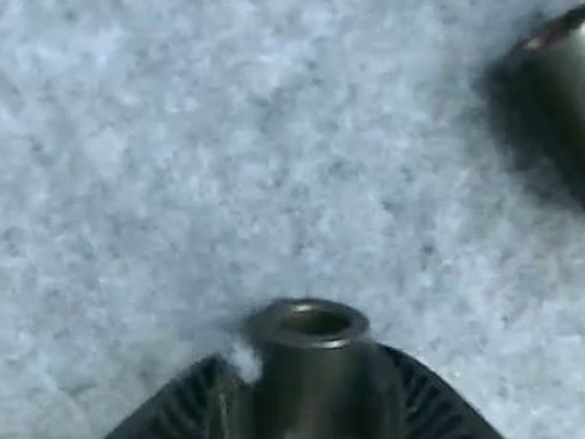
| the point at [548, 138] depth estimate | 4.6 inches |
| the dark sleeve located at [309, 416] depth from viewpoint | 4.4 inches |
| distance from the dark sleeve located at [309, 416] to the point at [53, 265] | 2.3 inches |
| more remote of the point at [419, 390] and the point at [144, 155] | The point at [144, 155] |
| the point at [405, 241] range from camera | 5.2 inches |
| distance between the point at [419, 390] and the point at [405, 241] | 1.2 inches |
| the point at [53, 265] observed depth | 5.4 inches |
